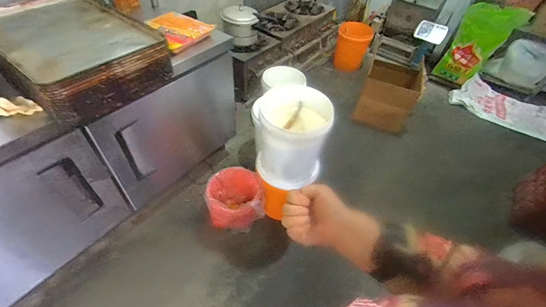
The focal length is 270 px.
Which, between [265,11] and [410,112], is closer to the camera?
[410,112]

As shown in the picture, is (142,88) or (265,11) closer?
(142,88)

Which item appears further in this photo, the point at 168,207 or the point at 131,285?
the point at 168,207

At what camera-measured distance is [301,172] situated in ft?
4.00

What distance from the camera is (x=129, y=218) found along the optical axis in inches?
59.19

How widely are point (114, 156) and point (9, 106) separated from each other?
35.5 cm

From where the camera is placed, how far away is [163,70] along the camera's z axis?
0.97 meters

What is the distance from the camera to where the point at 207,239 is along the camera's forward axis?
1.38m

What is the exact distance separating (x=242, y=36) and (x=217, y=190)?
4.096 feet

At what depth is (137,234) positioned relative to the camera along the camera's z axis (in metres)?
1.44

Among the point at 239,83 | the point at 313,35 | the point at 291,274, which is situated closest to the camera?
the point at 291,274

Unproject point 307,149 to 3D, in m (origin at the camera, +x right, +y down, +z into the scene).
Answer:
(0.140, -0.016, 1.113)

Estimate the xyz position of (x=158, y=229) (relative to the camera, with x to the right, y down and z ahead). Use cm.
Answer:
(-59.6, 39.3, 142.2)

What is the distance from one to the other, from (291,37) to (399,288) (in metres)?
2.23

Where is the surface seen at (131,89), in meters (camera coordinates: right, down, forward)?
(-0.465, -0.210, 0.899)

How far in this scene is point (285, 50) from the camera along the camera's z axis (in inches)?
89.87

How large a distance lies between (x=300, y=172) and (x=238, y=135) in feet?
2.43

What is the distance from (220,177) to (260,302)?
2.093 feet

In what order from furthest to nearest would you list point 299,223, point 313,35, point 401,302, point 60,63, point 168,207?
point 313,35 → point 168,207 → point 60,63 → point 299,223 → point 401,302

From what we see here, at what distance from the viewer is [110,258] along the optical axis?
4.468 ft

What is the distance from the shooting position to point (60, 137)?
893mm

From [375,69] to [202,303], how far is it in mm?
1841

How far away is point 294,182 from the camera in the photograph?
1.28 m
